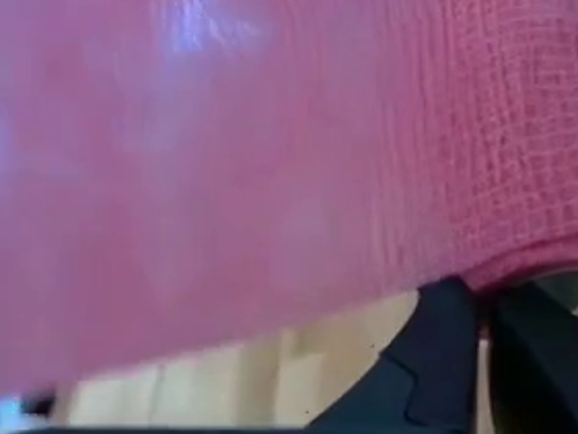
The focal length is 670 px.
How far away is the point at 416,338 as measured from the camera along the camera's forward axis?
0.081m

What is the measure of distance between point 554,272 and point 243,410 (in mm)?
421

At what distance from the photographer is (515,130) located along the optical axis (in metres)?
0.098

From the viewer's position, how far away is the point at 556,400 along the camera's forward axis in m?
0.066

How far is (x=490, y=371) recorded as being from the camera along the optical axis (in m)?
0.094

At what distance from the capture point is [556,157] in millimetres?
94

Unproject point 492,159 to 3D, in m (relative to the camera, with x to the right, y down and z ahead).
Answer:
(0.031, -0.009, 0.098)

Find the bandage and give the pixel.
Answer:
(204, 130)

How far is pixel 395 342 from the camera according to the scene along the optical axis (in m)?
0.081

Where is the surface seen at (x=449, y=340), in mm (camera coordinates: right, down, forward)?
(20, 15, 79)

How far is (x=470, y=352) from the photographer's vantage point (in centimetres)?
7.6

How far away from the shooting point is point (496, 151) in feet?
0.323
